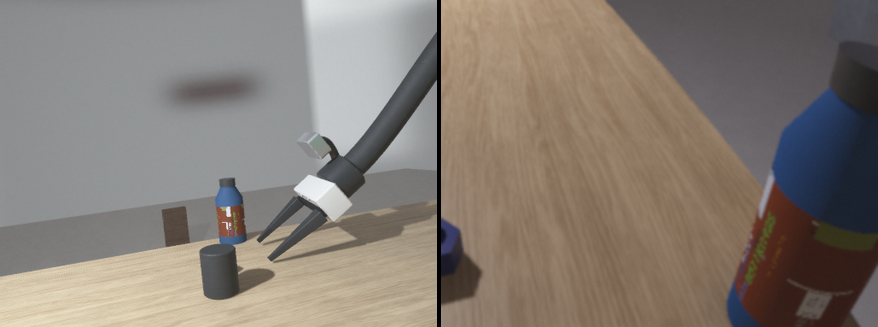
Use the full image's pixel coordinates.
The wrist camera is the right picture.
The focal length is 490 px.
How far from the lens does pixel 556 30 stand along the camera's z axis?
1.567 feet

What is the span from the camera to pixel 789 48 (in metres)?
2.519

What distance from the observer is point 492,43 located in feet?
1.415

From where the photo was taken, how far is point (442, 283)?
0.189 meters

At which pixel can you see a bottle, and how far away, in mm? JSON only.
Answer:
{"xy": [829, 205], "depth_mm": 143}

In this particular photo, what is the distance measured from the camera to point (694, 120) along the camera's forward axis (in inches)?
13.53
